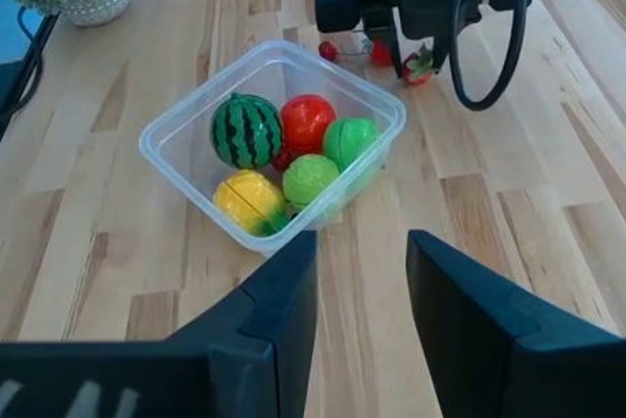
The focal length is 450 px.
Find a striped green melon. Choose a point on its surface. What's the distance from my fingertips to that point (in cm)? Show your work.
Where the fingertips would meet: pixel (372, 248), depth ≈ 10.9 cm
Striped green melon: pixel (247, 129), depth ≈ 37.2 cm
Ahead = object depth - fingertip depth = 37.2 - 10.9 = 26.3 cm
Right of the fingertips ≈ -7.7 cm
Down from the fingertips ≈ -5.3 cm
Total distance = √(ahead² + right² + down²) = √(26.3² + (-7.7)² + (-5.3)²) = 27.9 cm
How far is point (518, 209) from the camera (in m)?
0.38
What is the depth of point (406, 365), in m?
0.31
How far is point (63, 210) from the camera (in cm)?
42.6
